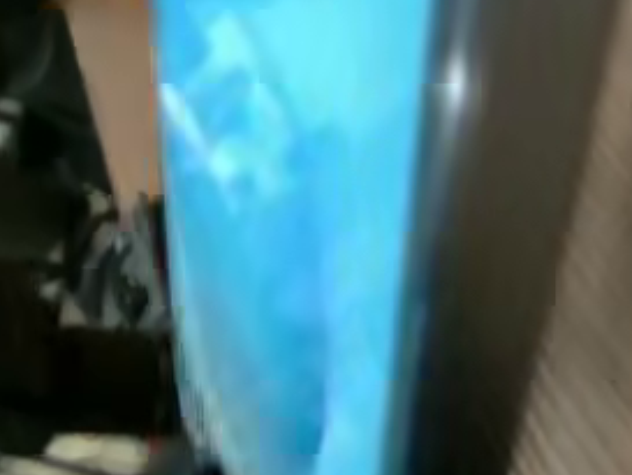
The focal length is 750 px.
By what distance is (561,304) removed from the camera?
26.8cm

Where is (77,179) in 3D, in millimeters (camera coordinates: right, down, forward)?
(-636, -156, 2008)

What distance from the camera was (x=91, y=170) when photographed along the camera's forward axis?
195.8 centimetres

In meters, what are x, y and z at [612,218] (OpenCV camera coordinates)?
(0.102, -0.007, 0.257)

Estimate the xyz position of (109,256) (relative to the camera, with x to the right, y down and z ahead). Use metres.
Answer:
(-0.140, 0.012, 0.515)

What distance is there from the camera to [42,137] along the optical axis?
6.443 feet

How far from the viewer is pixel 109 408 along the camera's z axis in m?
0.40

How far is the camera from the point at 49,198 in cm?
202.3

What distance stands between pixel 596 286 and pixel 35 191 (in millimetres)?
1937

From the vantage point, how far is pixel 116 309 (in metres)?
0.48

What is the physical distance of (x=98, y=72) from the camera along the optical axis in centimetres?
68.0

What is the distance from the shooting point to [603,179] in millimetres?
262

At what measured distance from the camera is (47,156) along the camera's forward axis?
1.99 metres
